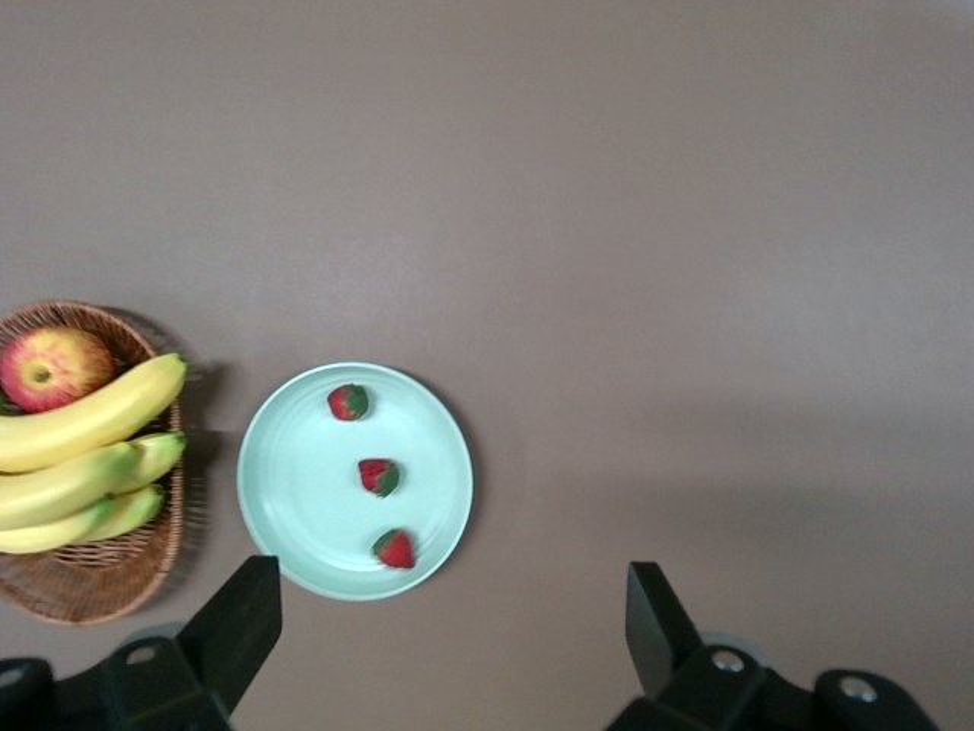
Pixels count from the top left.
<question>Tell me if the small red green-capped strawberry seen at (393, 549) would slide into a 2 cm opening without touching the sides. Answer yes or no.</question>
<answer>no</answer>
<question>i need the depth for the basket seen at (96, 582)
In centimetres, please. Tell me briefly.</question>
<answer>It's roughly 52.3 cm from the lens.</answer>
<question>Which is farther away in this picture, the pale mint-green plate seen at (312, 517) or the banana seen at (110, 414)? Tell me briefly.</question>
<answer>The pale mint-green plate is deeper.</answer>
